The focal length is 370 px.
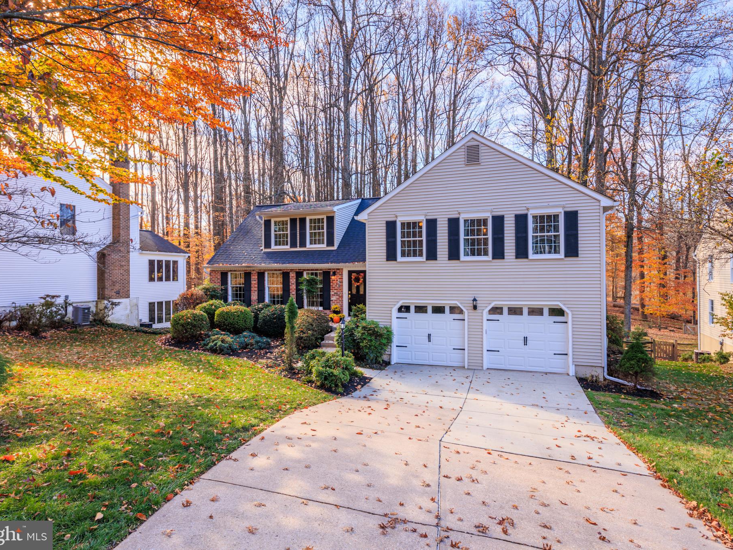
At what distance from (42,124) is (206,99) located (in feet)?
10.0

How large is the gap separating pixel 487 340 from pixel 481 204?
14.8 ft

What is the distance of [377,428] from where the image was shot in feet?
22.0

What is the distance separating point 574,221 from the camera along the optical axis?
36.2 feet

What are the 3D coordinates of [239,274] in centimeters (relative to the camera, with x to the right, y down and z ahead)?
(-645, -2, 1871)

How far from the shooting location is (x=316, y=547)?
3449mm

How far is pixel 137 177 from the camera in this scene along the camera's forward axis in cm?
980

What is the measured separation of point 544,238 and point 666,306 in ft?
63.7

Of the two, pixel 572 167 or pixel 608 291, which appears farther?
pixel 608 291

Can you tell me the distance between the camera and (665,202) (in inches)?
413

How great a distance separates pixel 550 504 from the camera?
4302mm

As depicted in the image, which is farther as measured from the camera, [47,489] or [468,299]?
[468,299]

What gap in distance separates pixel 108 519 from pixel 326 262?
44.4 ft

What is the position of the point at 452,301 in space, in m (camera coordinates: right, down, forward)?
(2.93, 0.90, 12.26)

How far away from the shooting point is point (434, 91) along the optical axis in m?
25.8

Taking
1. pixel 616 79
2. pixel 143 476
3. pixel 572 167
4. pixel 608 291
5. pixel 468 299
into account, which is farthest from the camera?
pixel 608 291

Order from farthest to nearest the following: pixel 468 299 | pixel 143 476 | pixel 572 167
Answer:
pixel 572 167, pixel 468 299, pixel 143 476

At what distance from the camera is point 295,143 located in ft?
90.6

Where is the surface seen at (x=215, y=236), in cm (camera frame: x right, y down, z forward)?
(-1273, -324, 3127)

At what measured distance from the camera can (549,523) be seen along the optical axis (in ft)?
12.9

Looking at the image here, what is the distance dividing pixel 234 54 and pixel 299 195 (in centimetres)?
2176

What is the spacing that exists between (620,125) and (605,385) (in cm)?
1264

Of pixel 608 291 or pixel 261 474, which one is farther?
pixel 608 291
